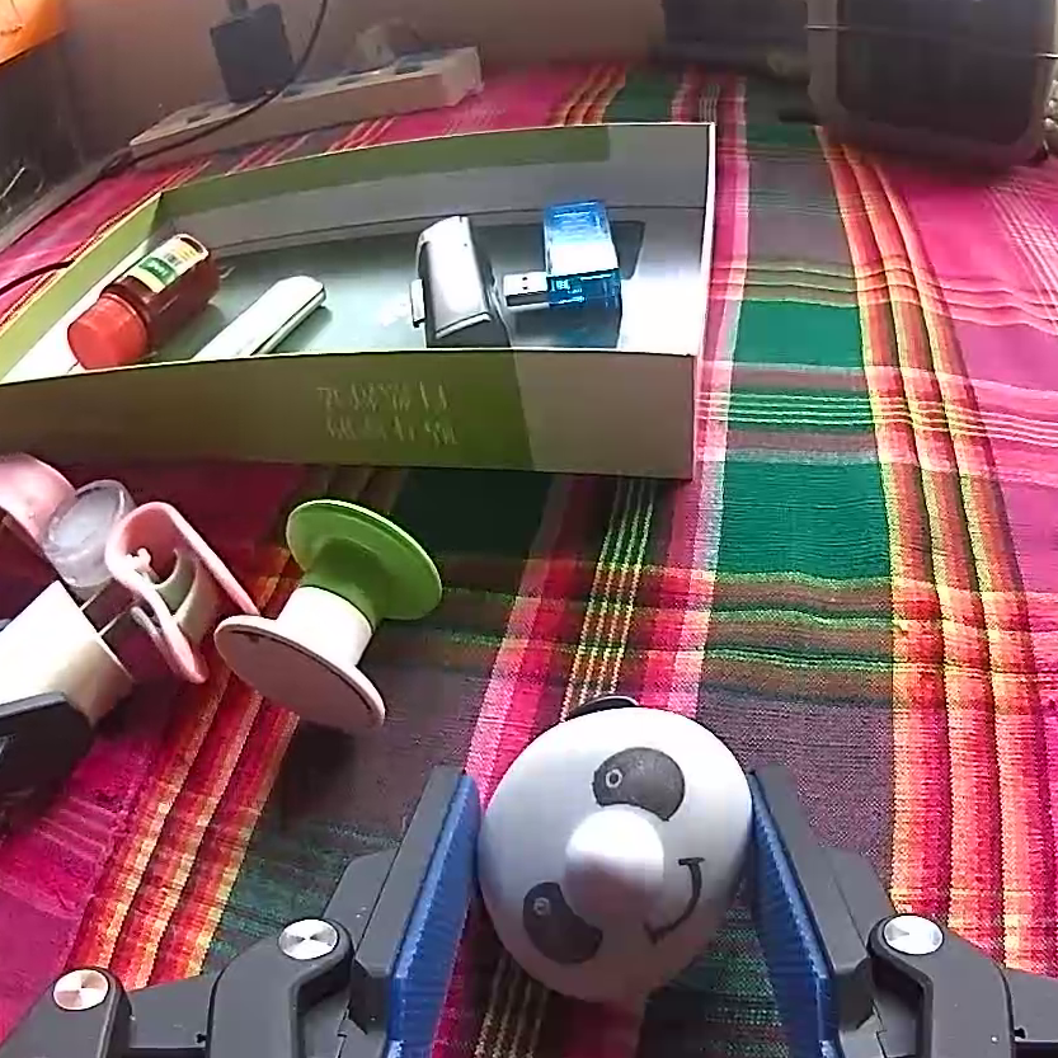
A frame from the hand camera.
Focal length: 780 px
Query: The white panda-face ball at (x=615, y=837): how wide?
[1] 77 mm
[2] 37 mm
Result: [2] 37 mm
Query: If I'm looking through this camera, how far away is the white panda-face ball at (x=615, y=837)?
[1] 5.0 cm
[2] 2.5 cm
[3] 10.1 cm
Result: [3] 10.1 cm
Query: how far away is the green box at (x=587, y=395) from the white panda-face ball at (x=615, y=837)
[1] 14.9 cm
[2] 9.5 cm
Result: [2] 9.5 cm
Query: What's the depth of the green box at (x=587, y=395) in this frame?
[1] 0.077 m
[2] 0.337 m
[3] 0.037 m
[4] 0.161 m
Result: [4] 0.161 m
